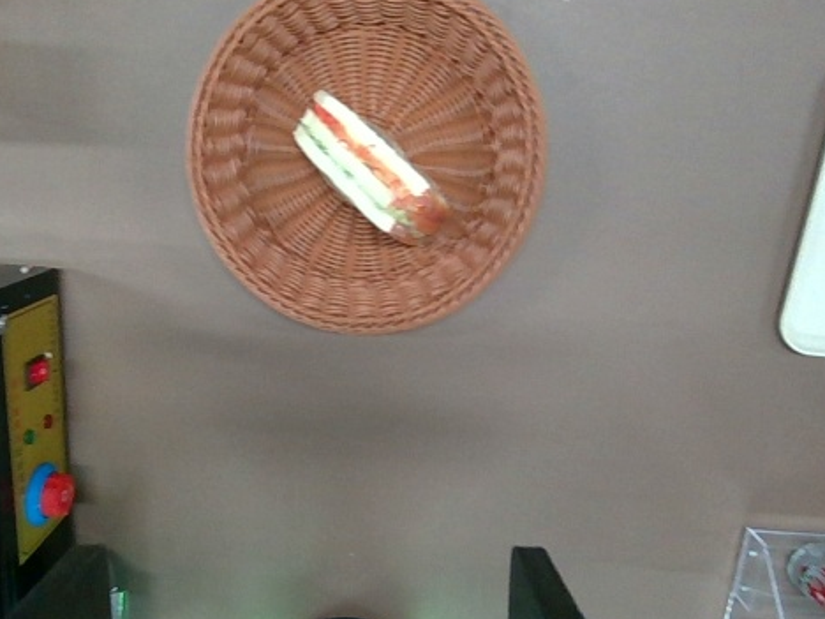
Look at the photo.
### sandwich visible? Write 1 for yes and 0 for no.
1

